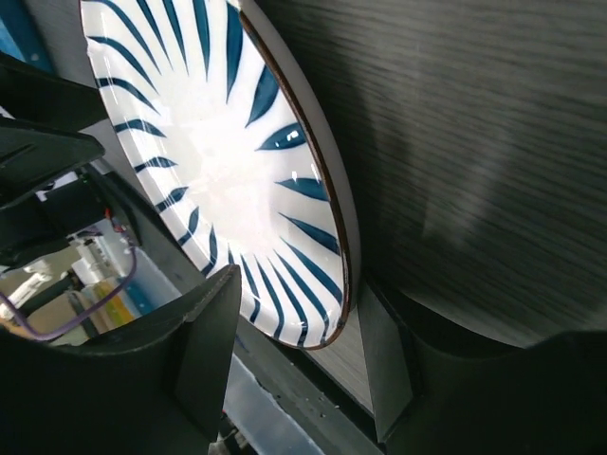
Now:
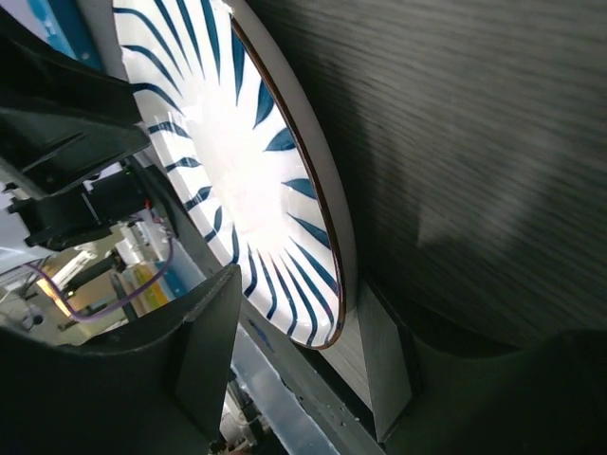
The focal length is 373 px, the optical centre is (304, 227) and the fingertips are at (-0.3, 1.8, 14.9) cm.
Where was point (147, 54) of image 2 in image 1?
[118, 47]
